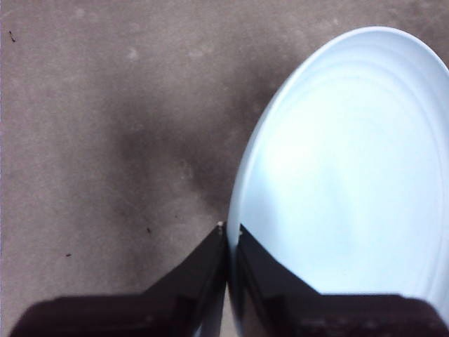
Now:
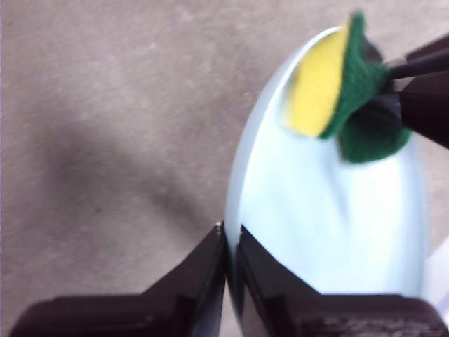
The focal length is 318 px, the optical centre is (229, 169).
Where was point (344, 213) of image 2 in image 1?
out of view
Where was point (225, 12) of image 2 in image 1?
out of view
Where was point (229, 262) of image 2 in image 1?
on the gripper
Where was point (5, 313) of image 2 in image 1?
hidden
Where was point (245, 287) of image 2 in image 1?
on the gripper
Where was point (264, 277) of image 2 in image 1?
on the gripper
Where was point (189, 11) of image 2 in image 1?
out of view
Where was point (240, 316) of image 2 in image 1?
on the gripper
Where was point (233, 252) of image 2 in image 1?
on the gripper
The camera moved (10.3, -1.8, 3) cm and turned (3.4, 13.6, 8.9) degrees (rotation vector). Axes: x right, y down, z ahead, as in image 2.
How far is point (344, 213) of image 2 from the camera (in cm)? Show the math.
Match in image 1: out of view, so can't triangulate
Depth ≈ 19.0 cm
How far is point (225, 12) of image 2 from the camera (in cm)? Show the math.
Match in image 1: out of view, so can't triangulate
Depth ≈ 47.3 cm
